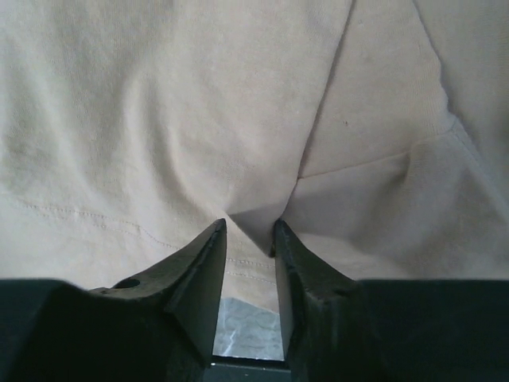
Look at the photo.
[request] Current distance from fingertips to the cloth at pixel column 160, row 118? (Unit: millimeters) Number only.
[reply] 70
